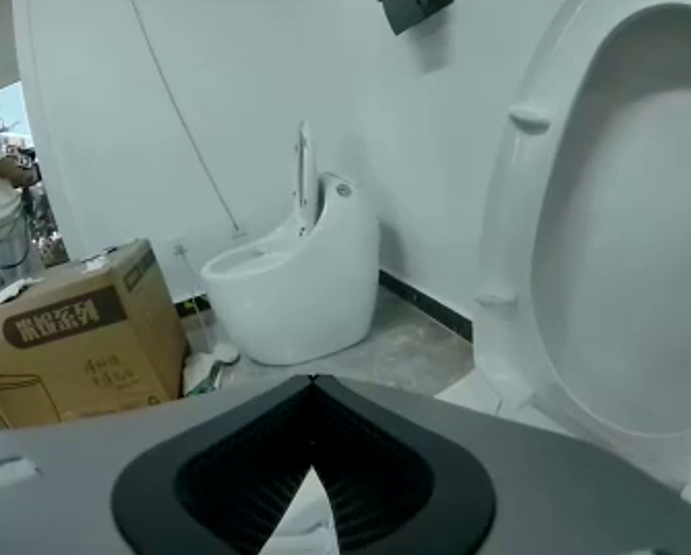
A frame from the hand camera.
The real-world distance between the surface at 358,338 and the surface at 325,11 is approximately 1.34 metres.
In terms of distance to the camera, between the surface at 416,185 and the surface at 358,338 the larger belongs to the surface at 358,338.
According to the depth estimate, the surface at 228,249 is 1.65 metres from the camera.
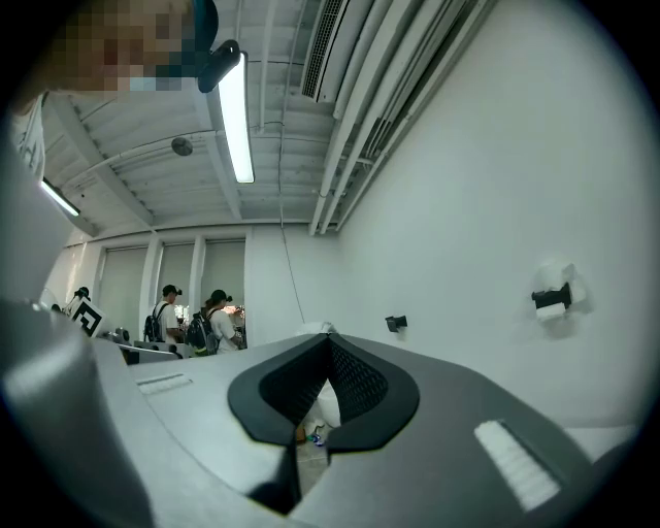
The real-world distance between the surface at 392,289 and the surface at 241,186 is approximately 2.17 metres.
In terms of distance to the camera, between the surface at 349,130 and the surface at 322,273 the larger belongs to the surface at 322,273.
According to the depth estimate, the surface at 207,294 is 1.96 metres from the camera.
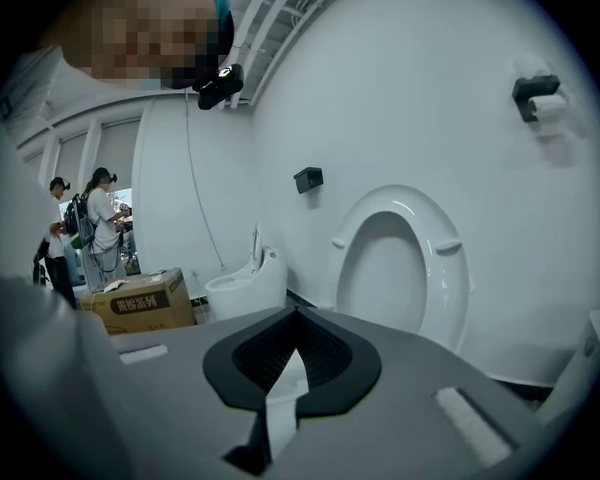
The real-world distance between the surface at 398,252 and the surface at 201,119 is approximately 2.40 metres.
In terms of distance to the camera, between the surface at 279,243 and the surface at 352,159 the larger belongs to the surface at 279,243.
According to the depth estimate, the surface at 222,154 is 1.50 metres from the camera.
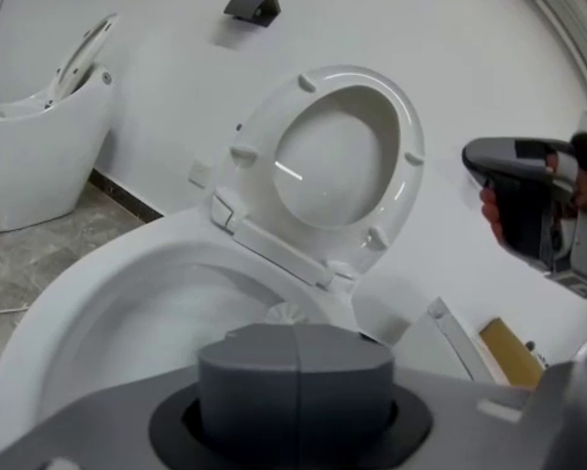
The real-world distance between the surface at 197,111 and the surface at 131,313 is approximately 0.78 metres.
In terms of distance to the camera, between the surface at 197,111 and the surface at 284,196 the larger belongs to the surface at 197,111.
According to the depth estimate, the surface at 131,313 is 0.20 metres from the camera.
